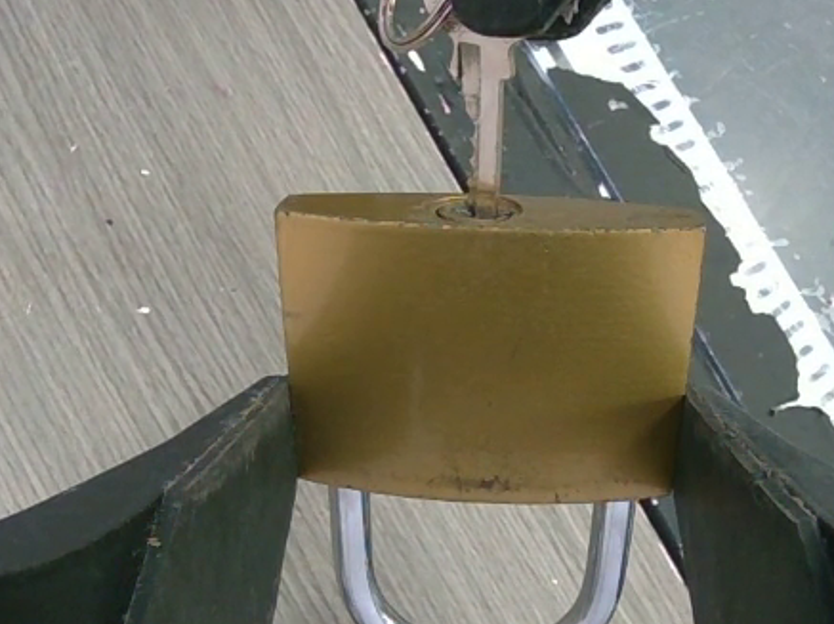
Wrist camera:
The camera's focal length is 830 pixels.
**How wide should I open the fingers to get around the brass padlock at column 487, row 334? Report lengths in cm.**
6.5 cm

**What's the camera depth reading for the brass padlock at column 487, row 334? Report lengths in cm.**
12.8 cm

